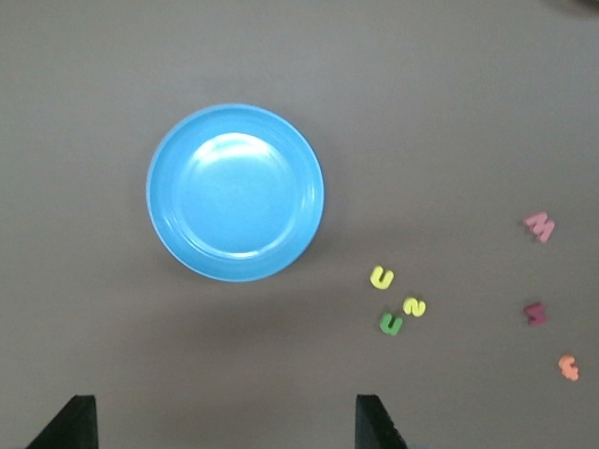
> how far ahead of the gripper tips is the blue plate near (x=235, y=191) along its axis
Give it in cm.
35.5 centimetres.
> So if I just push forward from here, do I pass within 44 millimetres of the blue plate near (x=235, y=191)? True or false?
False
